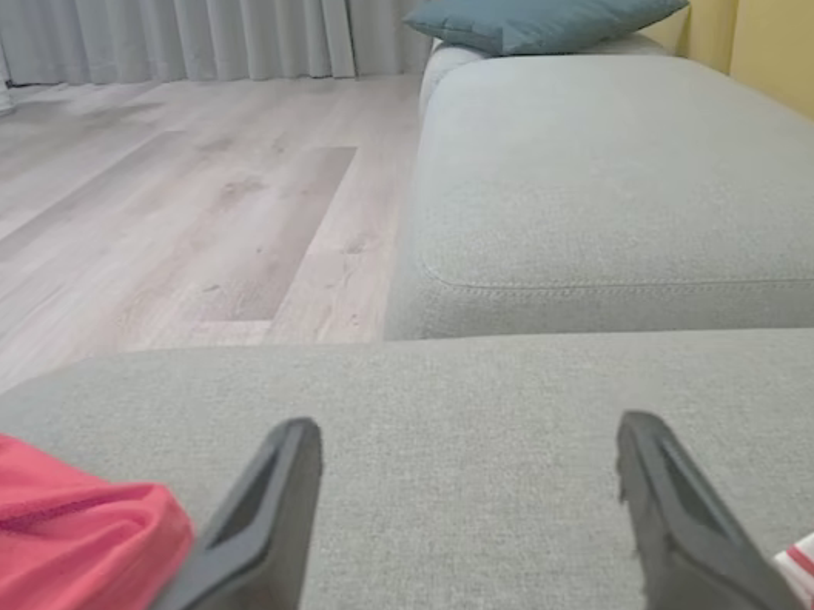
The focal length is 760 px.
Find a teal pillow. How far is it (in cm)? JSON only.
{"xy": [551, 11], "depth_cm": 156.4}
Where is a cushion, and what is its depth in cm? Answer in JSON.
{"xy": [632, 199], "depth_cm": 68.4}
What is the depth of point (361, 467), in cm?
32.7
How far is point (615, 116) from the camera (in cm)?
96.2
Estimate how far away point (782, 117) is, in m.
0.992
